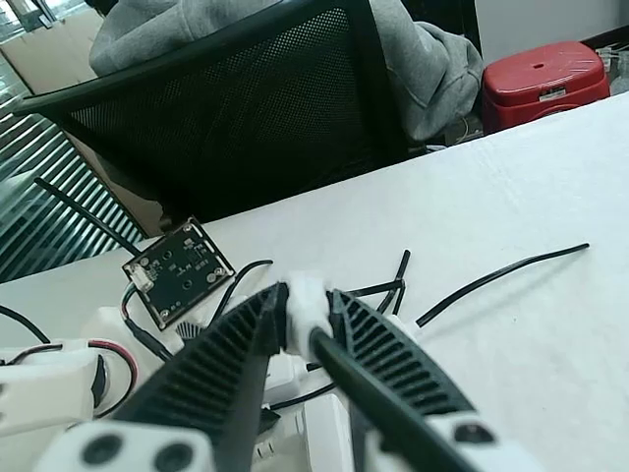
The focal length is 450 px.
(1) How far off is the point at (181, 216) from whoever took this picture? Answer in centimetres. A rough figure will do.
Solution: 69 centimetres
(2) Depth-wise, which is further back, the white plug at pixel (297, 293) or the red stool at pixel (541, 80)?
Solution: The red stool
